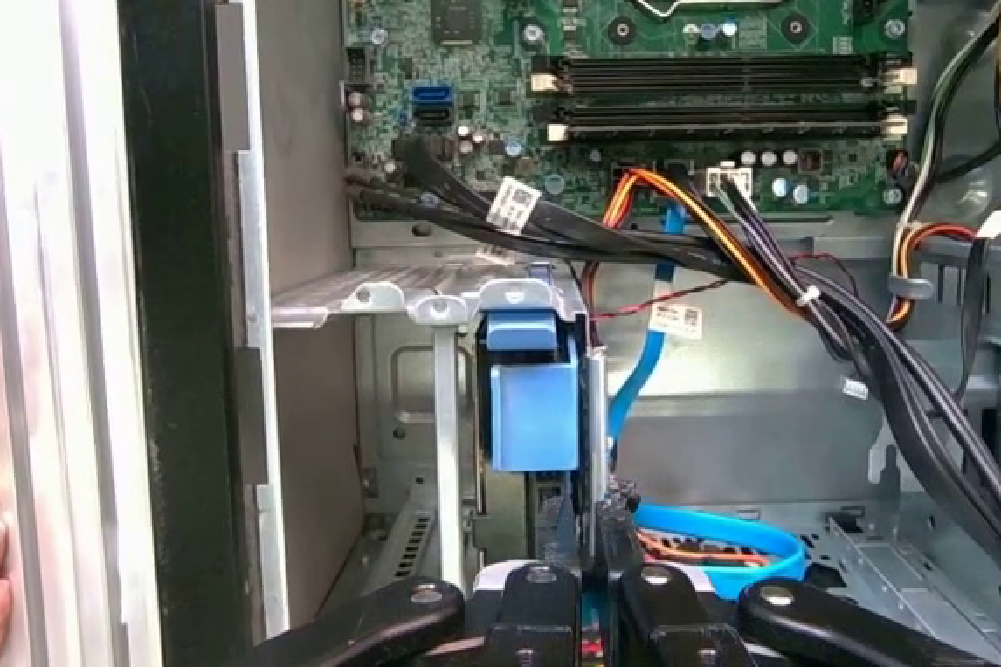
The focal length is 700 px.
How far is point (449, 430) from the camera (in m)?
0.171
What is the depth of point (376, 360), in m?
0.322
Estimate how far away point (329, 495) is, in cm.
26.6
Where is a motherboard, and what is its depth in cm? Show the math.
Position in the image: (584, 4)
Edge pixels: (345, 21), (907, 21)
Size in pixels = 907 − 345 = 562 px
True size ≈ 24.2 cm
Depth = focal length × true size / size in pixels = 700 × 24.2 / 562 = 30.1 cm
